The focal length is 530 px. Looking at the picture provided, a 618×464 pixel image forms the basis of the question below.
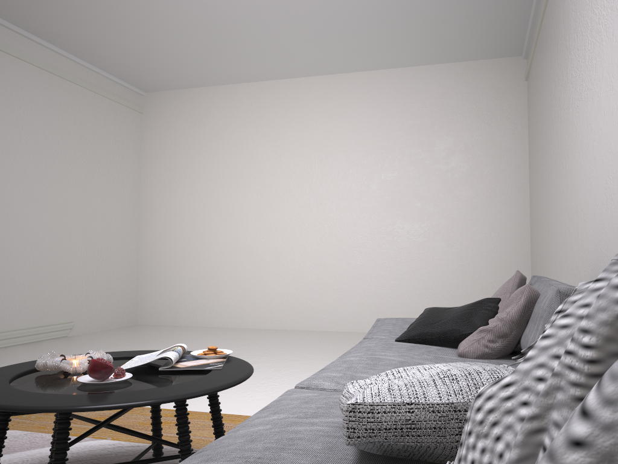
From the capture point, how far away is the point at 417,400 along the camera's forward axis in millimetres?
892

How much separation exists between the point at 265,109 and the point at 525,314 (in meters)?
5.50

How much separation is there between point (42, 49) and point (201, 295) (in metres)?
3.39

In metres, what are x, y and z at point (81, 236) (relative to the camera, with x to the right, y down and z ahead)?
(-2.93, 0.05, 6.30)

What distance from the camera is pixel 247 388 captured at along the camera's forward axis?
3.57 metres

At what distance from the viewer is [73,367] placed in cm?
186

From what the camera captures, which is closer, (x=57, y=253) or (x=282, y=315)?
(x=57, y=253)

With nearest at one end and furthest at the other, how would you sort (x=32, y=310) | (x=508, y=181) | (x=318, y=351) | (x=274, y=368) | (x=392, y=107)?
(x=274, y=368) → (x=318, y=351) → (x=32, y=310) → (x=508, y=181) → (x=392, y=107)

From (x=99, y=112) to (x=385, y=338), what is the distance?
549cm

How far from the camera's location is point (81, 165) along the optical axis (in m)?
6.31

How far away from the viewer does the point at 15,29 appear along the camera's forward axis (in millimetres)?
5390

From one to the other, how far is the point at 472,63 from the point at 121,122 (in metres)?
4.52

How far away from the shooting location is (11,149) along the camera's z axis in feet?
17.6

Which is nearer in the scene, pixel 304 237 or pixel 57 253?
pixel 57 253

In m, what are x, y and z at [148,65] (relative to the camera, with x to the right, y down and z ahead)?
(-2.20, -2.01, 6.46)

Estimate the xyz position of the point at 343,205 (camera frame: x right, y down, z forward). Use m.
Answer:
(0.16, -0.34, 6.63)

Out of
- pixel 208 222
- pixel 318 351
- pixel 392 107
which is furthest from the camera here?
pixel 208 222

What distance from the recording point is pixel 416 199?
6.39 metres

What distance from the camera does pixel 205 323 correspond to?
704 centimetres

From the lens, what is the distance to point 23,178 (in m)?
5.51

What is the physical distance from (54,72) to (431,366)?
241 inches

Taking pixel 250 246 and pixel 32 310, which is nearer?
pixel 32 310

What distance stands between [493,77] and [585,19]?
11.5 ft
